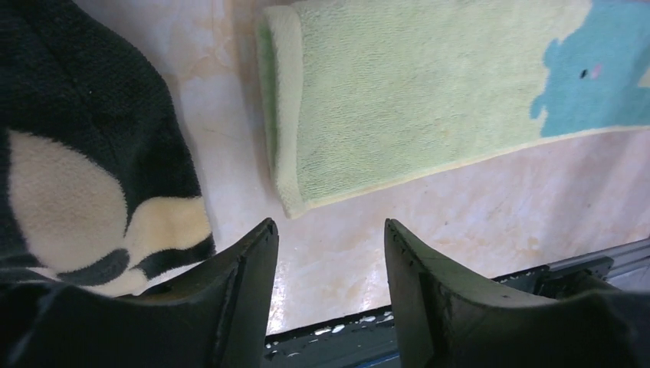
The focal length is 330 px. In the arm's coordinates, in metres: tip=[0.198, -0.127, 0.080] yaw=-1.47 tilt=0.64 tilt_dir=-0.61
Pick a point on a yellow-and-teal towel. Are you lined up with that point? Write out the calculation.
Yellow-and-teal towel: at (416, 87)
Going straight down, the gripper lands at: (281, 175)
Offset right in the picture ≈ 0.098 m
Offset up in the picture ≈ 0.049 m
Picture right, in the arm's axes = (cos(yaw), sin(yaw)) = (cos(-1.47), sin(-1.47)) = (0.101, -0.995)
Picture up, in the arm's axes = (-sin(yaw), cos(yaw)) = (0.995, 0.101)
Move = offset right × picture right + offset up × picture up = 0.098 × (0.101, -0.995) + 0.049 × (0.995, 0.101) = (0.059, -0.093) m
Goal = tip + move = (0.198, -0.127) + (0.059, -0.093) = (0.257, -0.220) m
Distance to move = √(0.059² + (-0.093)²) = 0.110 m
Lined up (within 0.02 m)? 0.110 ≥ 0.02, so no
